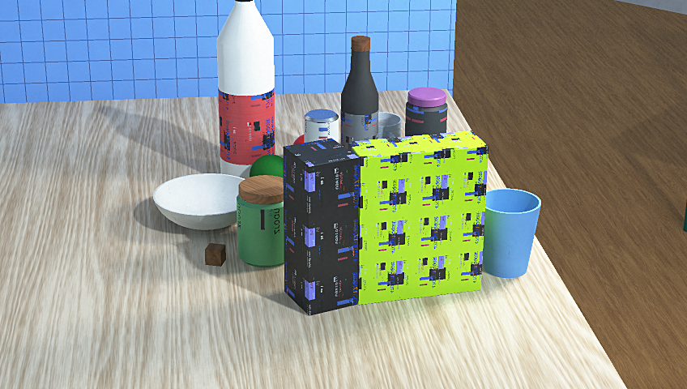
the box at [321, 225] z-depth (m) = 1.68
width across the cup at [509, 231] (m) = 0.07
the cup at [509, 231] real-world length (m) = 0.12
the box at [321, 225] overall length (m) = 0.22
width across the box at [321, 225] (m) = 0.10
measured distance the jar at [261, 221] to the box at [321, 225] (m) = 0.16
